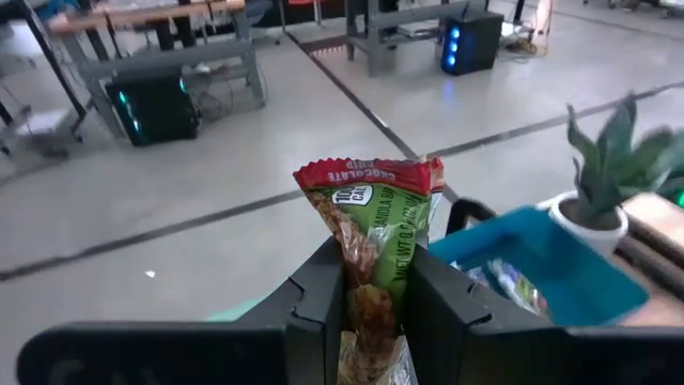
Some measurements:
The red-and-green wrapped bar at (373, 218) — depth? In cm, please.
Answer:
9.1 cm.
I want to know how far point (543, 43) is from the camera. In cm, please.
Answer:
365.2 cm.
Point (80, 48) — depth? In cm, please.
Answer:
194.6 cm.
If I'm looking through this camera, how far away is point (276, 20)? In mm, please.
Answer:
3753 mm.
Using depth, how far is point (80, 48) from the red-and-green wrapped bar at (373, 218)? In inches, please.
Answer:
99.8 in.
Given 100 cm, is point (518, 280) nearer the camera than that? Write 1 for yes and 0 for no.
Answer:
1
